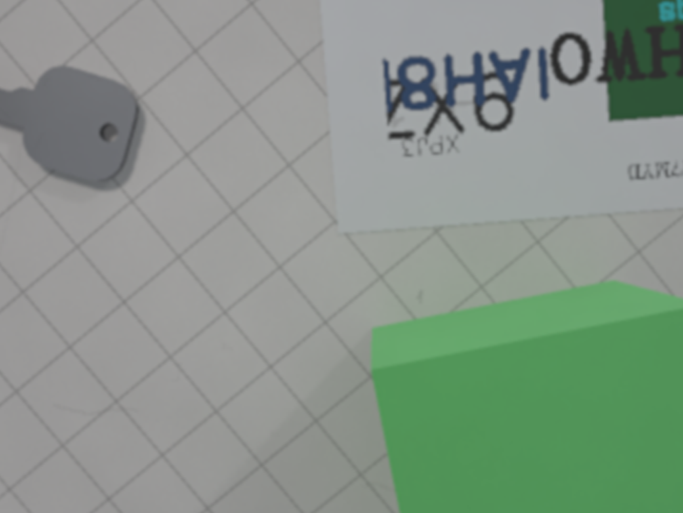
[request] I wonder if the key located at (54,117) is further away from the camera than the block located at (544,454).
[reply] Yes
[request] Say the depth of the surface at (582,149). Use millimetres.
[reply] 192 mm
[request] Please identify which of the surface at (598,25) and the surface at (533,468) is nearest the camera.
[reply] The surface at (533,468)
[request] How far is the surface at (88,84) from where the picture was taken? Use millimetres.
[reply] 193 mm
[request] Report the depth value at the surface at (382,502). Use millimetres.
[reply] 198 mm
